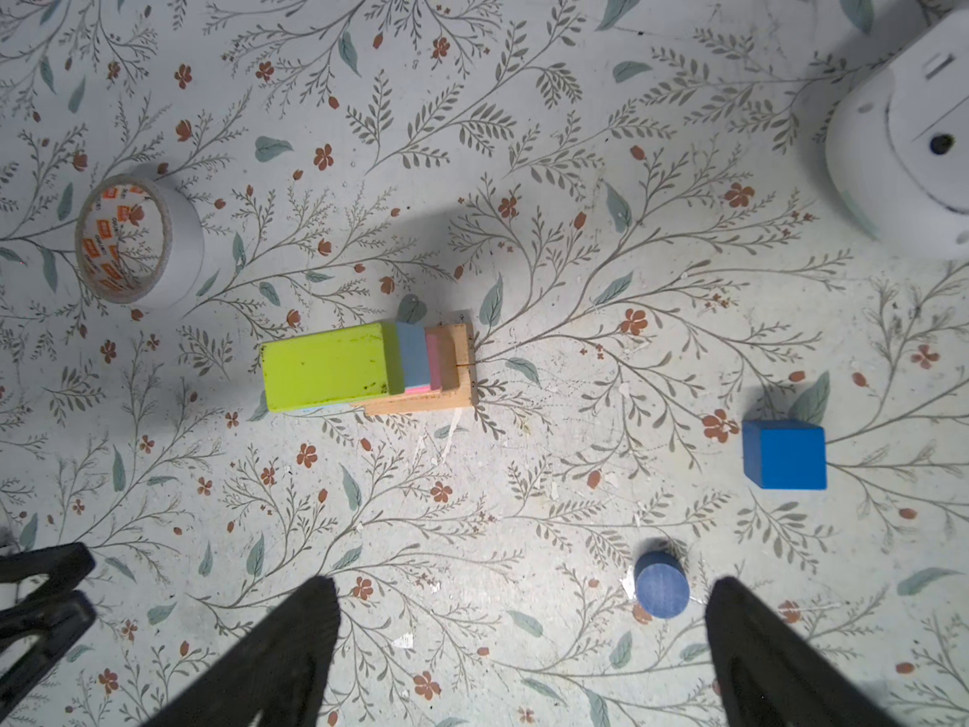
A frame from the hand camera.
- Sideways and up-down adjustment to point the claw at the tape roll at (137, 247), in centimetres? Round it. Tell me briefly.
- Shift 31 cm left and 1 cm up.
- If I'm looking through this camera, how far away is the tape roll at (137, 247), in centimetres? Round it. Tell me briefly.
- Depth: 33 cm.
